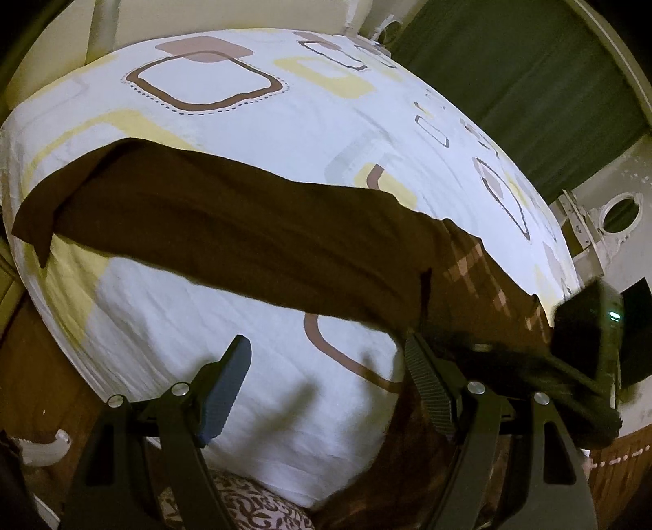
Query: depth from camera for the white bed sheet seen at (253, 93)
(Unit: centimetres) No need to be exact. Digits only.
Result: 29
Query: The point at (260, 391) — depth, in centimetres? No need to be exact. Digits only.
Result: 14
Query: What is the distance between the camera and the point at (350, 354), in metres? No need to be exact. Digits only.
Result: 0.17
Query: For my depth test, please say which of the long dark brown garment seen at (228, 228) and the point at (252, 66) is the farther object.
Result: point at (252, 66)
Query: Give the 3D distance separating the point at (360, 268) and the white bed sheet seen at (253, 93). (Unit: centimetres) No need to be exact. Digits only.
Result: 31
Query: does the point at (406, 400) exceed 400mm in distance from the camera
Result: Nope
